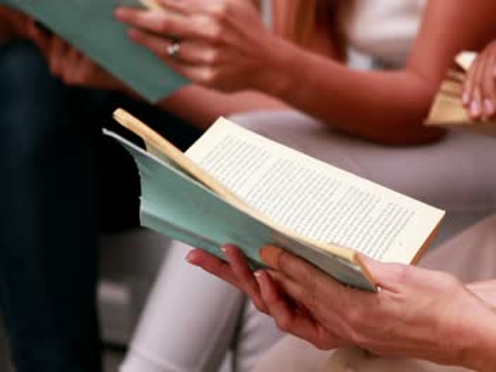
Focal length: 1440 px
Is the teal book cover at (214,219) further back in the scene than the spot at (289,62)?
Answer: no
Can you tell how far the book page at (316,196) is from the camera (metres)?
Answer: Depth: 0.88 metres.
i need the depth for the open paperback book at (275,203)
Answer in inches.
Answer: Approximately 34 inches.
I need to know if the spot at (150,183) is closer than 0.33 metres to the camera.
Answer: no
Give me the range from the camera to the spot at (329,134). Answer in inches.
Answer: It's about 47 inches away.
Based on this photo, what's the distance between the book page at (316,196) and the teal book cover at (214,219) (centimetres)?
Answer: Around 10 centimetres.
